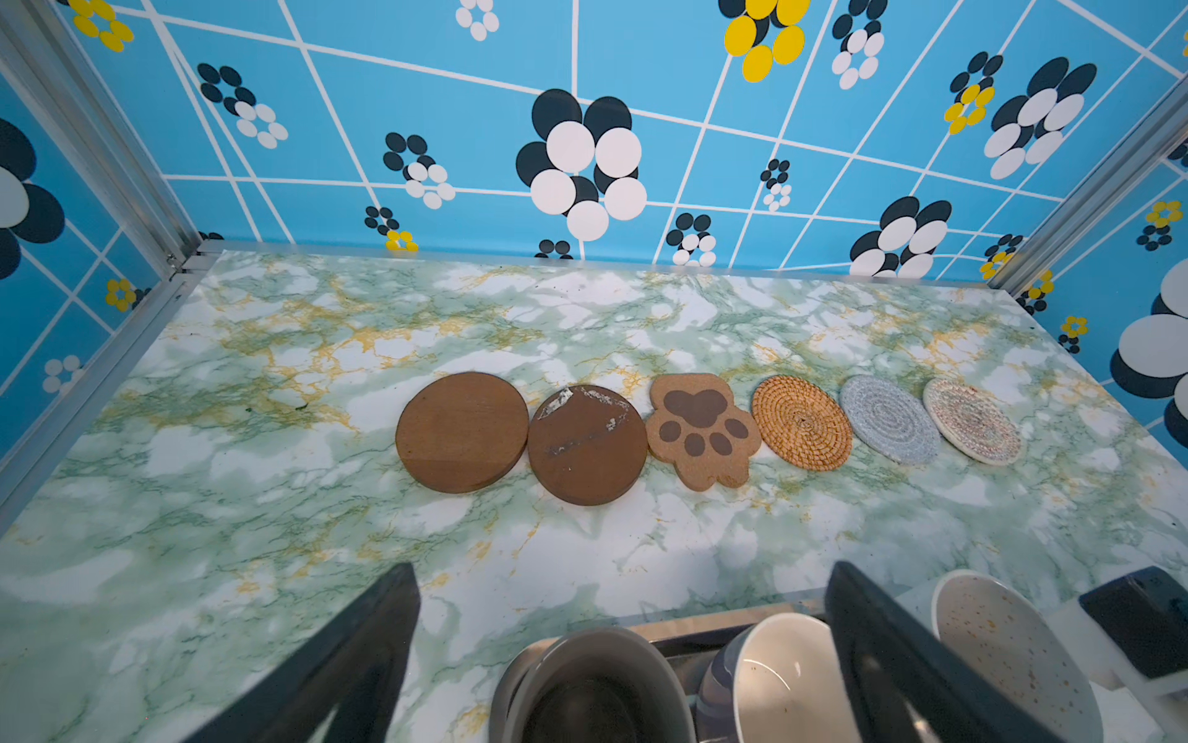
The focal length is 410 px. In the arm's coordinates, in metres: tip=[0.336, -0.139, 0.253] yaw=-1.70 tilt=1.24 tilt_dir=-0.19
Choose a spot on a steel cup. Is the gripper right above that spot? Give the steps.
Steel cup: at (592, 682)
Where the gripper would land: (554, 709)
Gap right in the picture ≈ 0.023 m
Gap up in the picture ≈ 0.012 m
Picture right, in the arm's axes = (cos(yaw), sin(yaw)) = (cos(-1.70), sin(-1.70)) = (-0.129, -0.992)
Picture up, in the arm's axes = (-sin(yaw), cos(yaw)) = (0.992, -0.129)
Move = gap right × picture right + gap up × picture up = 0.023 × (-0.129, -0.992) + 0.012 × (0.992, -0.129) = (0.009, -0.024) m
Target = tip + move = (0.336, -0.139) + (0.009, -0.024) = (0.345, -0.163) m
Distance to move = √(0.009² + (-0.024)²) = 0.026 m
Lined up (within 0.02 m)? 0.026 ≥ 0.02, so no
